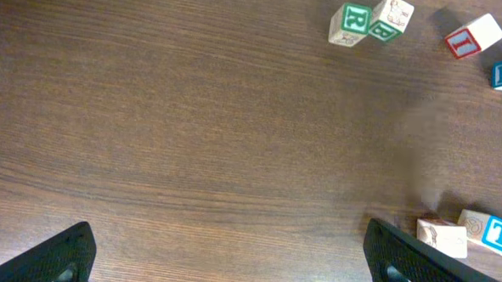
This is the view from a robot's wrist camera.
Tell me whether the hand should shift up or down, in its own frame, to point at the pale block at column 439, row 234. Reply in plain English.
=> In the tool frame, the vertical direction toward the pale block at column 439, row 234 is down.
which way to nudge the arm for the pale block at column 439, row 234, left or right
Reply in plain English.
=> Compared with the jaws, the pale block at column 439, row 234 is off to the right.
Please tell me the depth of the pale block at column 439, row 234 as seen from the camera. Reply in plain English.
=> The estimated depth of the pale block at column 439, row 234 from the camera is 270 mm.
